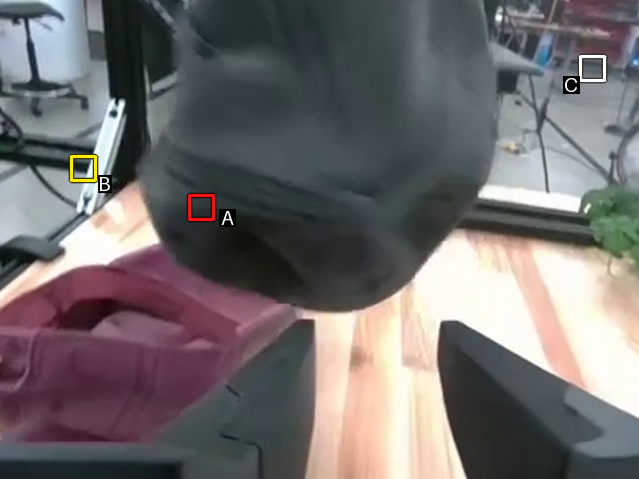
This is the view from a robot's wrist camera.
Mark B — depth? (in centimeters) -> Its depth is about 70.1 cm.
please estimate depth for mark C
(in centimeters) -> Around 405.4 cm.
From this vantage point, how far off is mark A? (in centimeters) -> It's 14.4 cm away.
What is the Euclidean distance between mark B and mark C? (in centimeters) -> Roughly 438.7 cm in a straight line.
